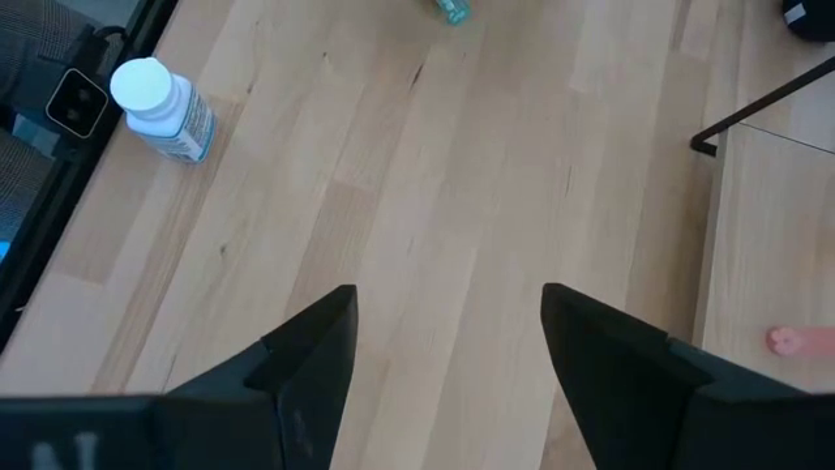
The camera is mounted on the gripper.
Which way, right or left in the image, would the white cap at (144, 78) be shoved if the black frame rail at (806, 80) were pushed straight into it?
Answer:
left
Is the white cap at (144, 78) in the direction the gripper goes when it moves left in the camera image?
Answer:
yes
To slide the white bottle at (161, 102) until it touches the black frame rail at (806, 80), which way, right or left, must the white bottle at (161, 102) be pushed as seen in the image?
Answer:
right
